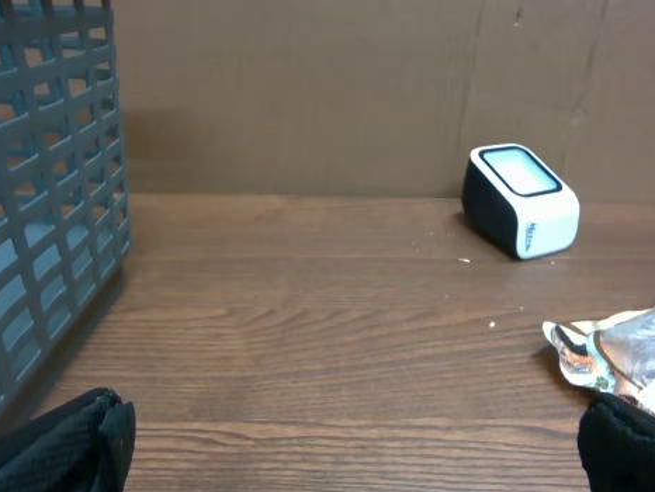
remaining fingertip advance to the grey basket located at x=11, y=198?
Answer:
15.3 cm
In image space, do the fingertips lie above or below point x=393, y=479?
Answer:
above
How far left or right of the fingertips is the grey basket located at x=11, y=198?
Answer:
left: 17.4 cm
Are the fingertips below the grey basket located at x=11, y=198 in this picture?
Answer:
yes
